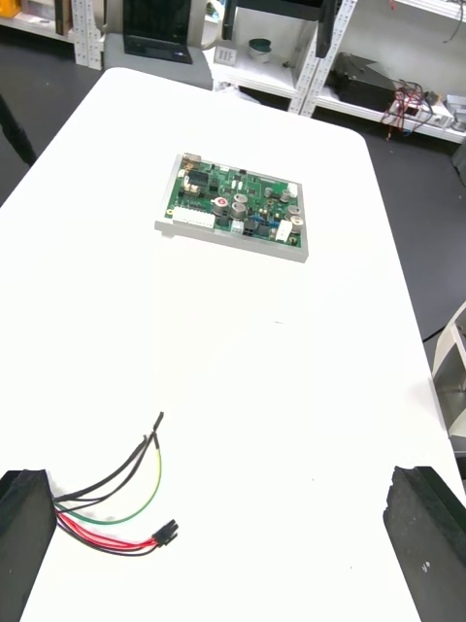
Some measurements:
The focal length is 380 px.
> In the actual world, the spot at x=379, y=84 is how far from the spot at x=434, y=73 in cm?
49.9 centimetres
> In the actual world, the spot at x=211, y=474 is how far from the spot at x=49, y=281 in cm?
35.6 centimetres
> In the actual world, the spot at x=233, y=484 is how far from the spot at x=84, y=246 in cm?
42.5 centimetres
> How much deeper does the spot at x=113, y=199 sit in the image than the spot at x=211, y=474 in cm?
25.9 centimetres
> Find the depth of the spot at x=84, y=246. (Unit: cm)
61.4 centimetres
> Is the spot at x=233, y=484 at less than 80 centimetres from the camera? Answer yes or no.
Yes
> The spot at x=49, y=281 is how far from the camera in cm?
55.6 centimetres
